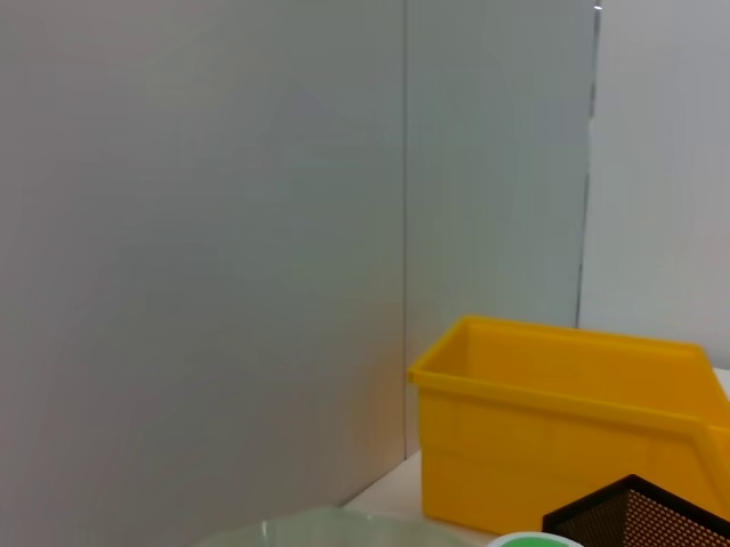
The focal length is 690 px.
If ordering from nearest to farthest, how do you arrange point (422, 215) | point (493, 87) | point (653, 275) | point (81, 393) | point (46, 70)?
point (46, 70) < point (81, 393) < point (422, 215) < point (493, 87) < point (653, 275)

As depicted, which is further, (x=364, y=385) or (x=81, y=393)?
(x=364, y=385)

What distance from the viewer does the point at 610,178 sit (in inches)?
32.56

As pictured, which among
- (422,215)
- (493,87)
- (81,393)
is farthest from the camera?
(493,87)

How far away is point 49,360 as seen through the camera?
321 millimetres

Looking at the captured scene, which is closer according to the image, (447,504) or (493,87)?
(447,504)

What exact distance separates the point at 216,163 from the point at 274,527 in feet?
0.712

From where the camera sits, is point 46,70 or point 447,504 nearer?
point 46,70

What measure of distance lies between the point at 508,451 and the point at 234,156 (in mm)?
260

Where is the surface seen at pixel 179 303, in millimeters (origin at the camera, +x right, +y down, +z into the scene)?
(-96, 15, 375)

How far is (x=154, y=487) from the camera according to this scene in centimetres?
38.1

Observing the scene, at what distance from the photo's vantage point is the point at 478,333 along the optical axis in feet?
1.900

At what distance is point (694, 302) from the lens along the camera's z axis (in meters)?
0.805

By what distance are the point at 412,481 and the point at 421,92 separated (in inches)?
12.15

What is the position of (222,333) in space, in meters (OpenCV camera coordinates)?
(-0.078, 0.033, 0.403)

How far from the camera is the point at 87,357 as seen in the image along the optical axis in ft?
1.101

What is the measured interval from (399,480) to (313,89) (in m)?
0.317

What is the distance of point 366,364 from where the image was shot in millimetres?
527

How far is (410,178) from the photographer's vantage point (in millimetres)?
540

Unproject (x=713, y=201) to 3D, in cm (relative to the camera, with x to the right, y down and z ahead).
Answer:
(39.2, -8.4, 77.3)

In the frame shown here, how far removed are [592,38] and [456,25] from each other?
30.5 cm

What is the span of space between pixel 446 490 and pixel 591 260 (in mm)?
461

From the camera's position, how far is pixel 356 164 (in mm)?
483
